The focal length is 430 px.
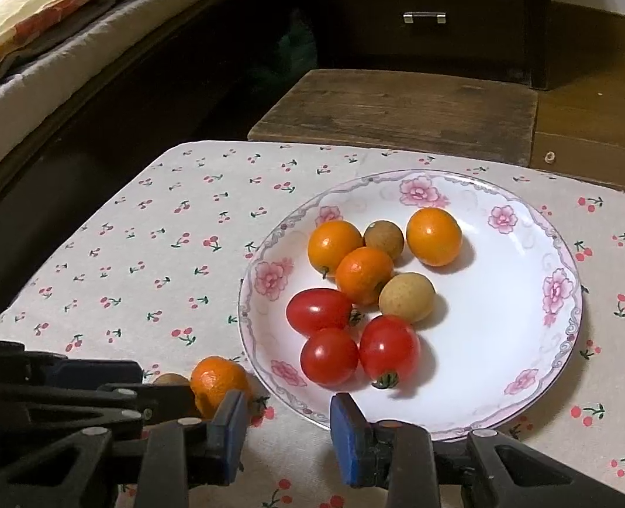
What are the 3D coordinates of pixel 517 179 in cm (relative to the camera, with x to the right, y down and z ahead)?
(15.1, -5.8, 29.4)

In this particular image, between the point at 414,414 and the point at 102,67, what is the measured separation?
0.512 metres

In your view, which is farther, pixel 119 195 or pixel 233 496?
pixel 119 195

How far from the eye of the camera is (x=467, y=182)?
0.269 metres

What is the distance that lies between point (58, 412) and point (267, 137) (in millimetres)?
360

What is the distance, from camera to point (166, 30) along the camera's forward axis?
56.0 cm

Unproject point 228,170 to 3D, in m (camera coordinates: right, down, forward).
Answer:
(-0.078, -0.081, 0.404)

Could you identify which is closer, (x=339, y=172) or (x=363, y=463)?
(x=363, y=463)

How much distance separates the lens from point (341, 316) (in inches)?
8.87

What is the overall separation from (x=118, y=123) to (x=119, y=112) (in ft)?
0.048

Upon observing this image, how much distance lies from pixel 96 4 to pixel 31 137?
21.3 centimetres

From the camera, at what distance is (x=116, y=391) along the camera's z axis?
0.157m

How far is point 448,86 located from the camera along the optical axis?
1.409 feet

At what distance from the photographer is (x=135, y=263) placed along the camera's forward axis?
33.3cm

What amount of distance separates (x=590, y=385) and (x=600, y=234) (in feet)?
0.381

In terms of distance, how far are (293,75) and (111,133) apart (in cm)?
55.3

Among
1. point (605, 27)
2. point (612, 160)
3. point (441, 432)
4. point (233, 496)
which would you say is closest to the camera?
point (441, 432)

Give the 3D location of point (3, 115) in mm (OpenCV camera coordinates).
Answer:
(-308, -151, 345)

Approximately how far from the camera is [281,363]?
0.711 ft

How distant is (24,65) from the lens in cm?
37.4

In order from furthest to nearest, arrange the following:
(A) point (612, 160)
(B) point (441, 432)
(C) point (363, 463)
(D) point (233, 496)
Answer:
1. (A) point (612, 160)
2. (D) point (233, 496)
3. (B) point (441, 432)
4. (C) point (363, 463)

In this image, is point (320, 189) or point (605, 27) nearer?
point (320, 189)

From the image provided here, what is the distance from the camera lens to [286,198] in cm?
35.4
